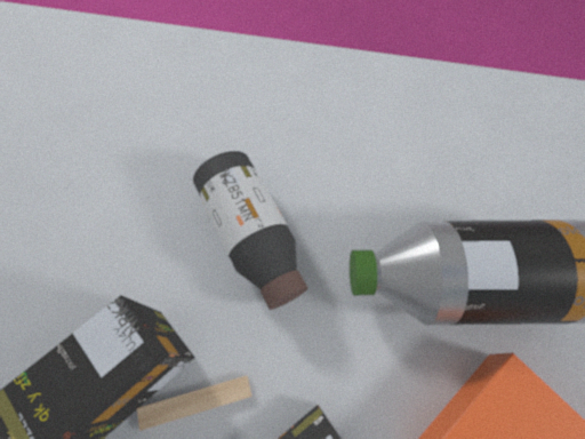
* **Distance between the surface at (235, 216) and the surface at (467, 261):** 5.7 inches
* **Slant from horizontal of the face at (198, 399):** 0°
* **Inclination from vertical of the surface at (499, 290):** 57°
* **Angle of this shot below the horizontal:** 67°
